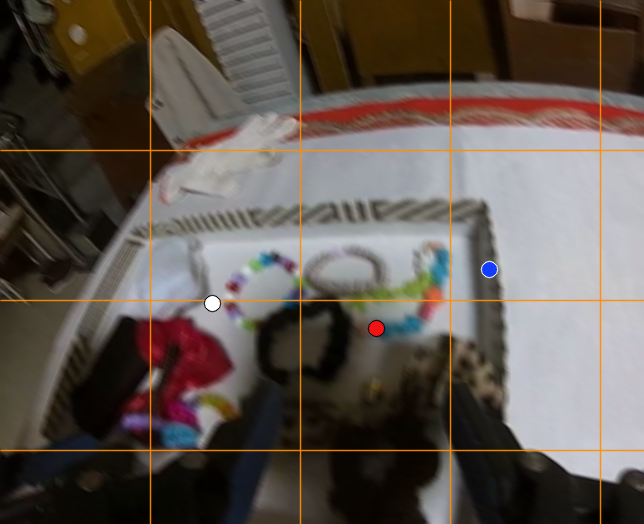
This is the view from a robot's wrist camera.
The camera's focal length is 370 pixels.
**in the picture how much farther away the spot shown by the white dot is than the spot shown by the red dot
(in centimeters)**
6

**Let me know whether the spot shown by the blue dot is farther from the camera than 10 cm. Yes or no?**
yes

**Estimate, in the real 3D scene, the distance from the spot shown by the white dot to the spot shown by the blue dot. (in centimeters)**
21

